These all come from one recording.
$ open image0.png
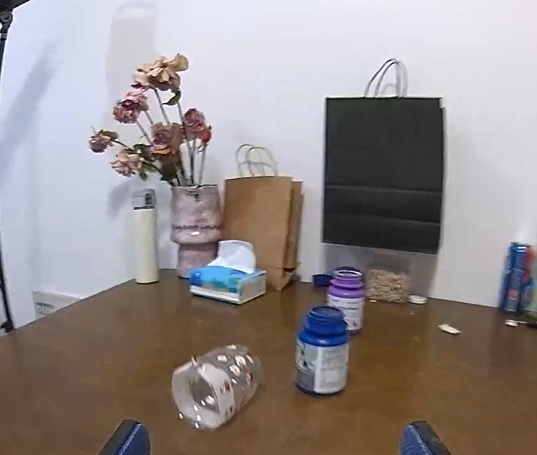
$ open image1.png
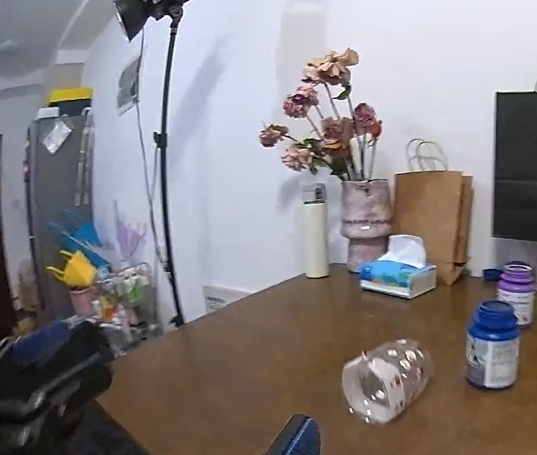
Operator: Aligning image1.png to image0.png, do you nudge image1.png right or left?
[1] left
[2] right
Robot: [1] left
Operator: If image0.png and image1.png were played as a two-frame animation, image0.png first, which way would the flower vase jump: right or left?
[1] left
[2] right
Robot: [2] right
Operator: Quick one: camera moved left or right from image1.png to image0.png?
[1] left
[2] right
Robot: [2] right
